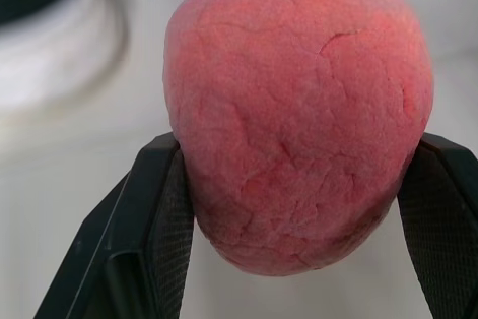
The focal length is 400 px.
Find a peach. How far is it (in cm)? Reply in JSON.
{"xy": [298, 115], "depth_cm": 7.2}
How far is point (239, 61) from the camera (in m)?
0.072
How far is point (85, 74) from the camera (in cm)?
20.2
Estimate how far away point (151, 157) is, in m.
0.077
